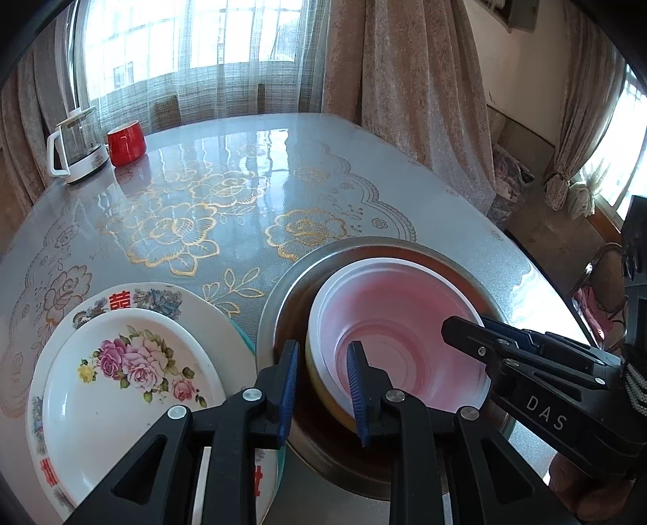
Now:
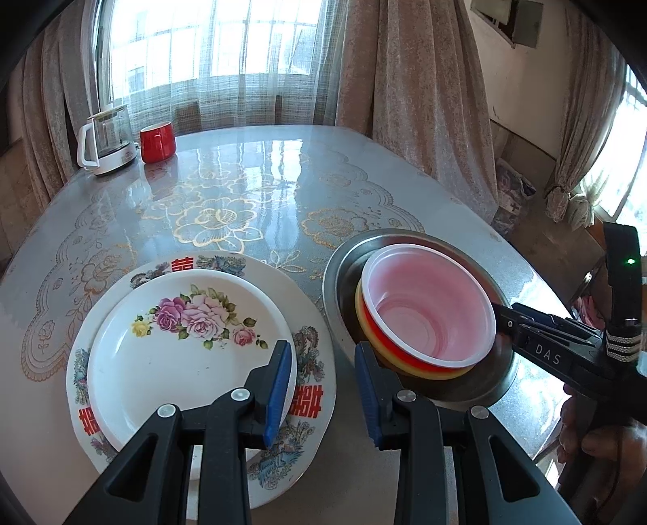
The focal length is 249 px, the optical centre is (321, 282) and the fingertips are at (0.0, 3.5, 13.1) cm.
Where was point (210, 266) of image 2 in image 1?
[146, 302]
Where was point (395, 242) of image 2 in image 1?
[364, 256]
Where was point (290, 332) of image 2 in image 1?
[223, 393]
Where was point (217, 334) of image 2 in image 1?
[156, 385]
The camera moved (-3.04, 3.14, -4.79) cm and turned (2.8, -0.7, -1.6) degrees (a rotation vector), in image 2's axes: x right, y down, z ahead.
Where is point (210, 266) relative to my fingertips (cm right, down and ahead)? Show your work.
Match in image 1: (146, 302)
Lens distortion: too large to triangulate
Estimated depth ≈ 19.4 cm
Right of the camera ≈ -9.3 cm
Down from the camera ≈ -1.3 cm
Offset = (right, down, depth) − fingertips = (-9.3, -1.3, 19.4) − (0.0, 3.5, 13.1) = (-9.3, -4.8, 6.3) cm
Would the fingertips close on that exact spot? no
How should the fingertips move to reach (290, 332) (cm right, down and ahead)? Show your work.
Match in image 1: (223, 393)
Lens distortion: too large to triangulate
Estimated depth ≈ 15.8 cm
Right of the camera = (x − centre x) × depth / focal length = (290 − 321) × 15.8 / 249 = -2.0 cm
Down from the camera = (y − centre y) × depth / focal length = (332 − 282) × 15.8 / 249 = 3.2 cm
Offset = (right, down, depth) − fingertips = (-2.0, 3.2, 15.8) − (0.0, 3.5, 13.1) = (-2.0, -0.3, 2.7) cm
Would the fingertips close on that exact spot? no
